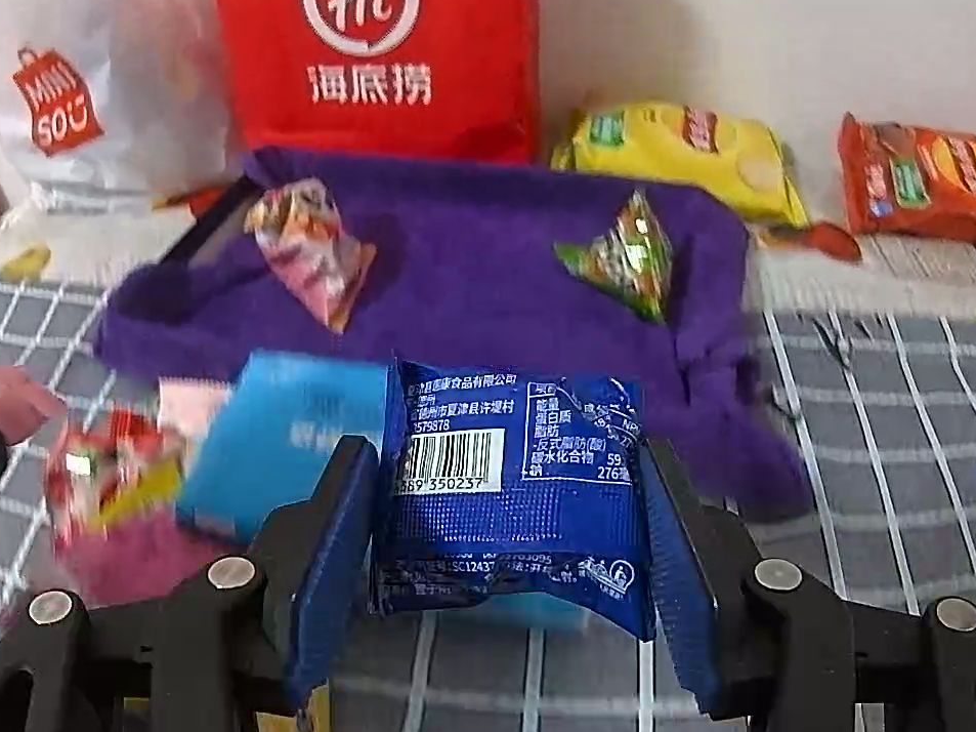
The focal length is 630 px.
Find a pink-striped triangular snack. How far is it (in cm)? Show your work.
Position in the image: (308, 260)
Edge pixels: (268, 192), (356, 299)
Size in the image = √((356 - 268)² + (299 - 192)²) = 139 px
Actual size ≈ 8.1 cm
Distance from the camera = focal length · actual size / size in the image = 630 · 8.1 / 139 = 36.7 cm
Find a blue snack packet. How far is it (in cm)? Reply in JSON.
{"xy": [513, 486], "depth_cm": 10.6}
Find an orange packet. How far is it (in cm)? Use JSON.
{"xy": [933, 178], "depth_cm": 42.6}
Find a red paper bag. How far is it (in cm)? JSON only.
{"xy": [380, 4], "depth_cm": 38.4}
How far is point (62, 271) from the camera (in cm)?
40.3
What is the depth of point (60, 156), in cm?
43.2
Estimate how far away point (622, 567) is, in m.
0.098
